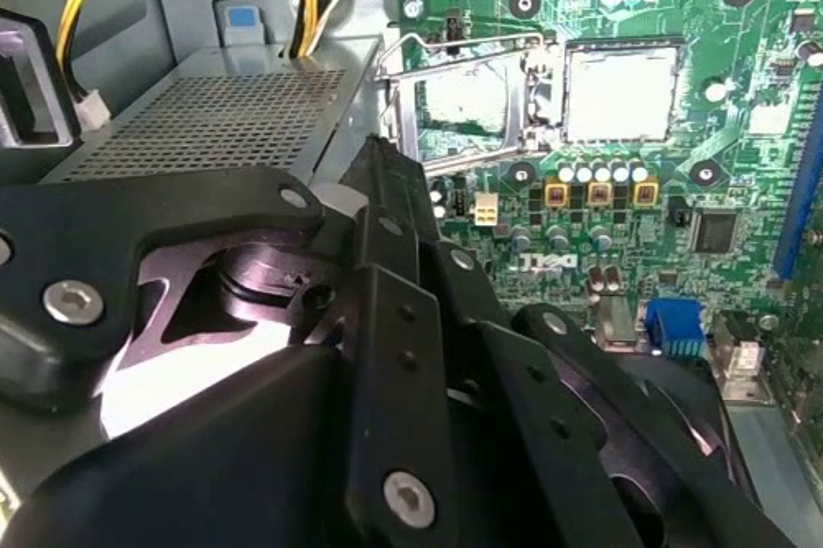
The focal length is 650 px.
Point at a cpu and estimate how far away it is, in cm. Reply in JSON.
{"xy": [621, 91], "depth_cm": 25.5}
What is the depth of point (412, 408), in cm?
7.7
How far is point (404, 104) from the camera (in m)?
0.286
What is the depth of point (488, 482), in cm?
8.3
